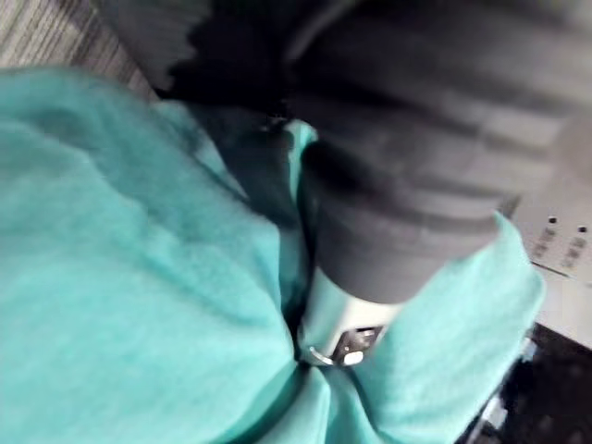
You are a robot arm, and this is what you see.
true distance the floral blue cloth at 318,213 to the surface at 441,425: No floral blue cloth in view
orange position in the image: No orange visible
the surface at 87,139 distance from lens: 68 mm
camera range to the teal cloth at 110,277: 58 mm
